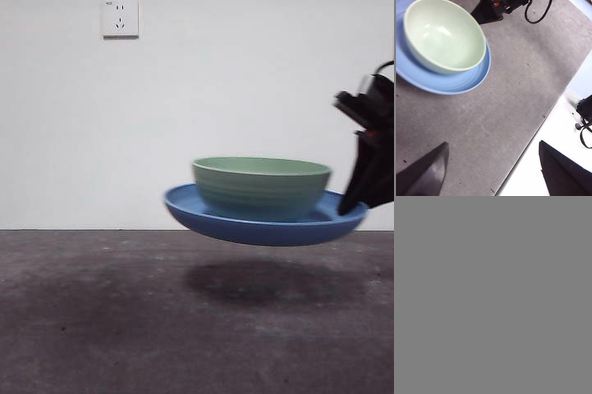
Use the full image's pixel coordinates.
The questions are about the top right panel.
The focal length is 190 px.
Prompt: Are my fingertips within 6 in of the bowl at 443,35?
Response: No.

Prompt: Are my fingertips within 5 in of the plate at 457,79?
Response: No.

